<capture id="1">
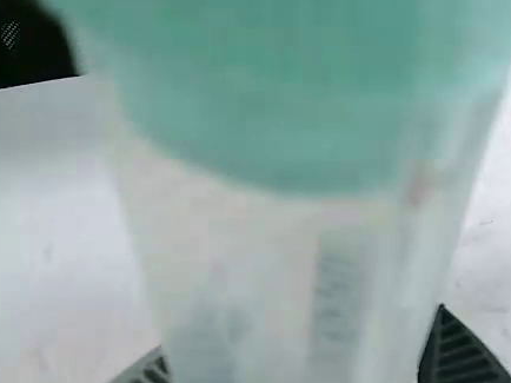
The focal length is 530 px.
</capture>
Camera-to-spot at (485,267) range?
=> 273 millimetres.
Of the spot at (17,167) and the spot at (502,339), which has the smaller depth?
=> The spot at (502,339).
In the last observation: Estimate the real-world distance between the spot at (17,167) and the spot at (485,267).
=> 286 millimetres.
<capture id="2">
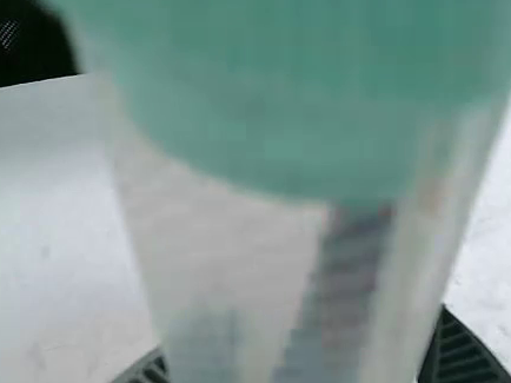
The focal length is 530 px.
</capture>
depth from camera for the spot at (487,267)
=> 271 millimetres.
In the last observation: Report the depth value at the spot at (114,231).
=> 299 millimetres.
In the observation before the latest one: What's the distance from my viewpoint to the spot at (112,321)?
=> 257 millimetres.
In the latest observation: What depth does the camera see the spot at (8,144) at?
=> 361 millimetres.
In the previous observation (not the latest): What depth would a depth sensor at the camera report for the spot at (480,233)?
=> 289 millimetres.
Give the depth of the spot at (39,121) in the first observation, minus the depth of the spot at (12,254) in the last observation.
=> 91 millimetres.
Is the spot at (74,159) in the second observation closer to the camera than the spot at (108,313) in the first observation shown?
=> No.
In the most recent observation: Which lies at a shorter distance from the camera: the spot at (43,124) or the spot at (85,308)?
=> The spot at (85,308).
